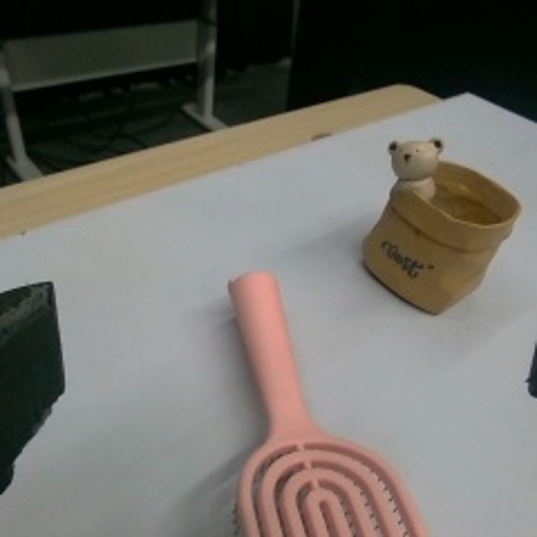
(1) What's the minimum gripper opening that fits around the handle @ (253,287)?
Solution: 2.3 centimetres
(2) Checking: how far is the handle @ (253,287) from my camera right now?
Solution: 28.5 centimetres
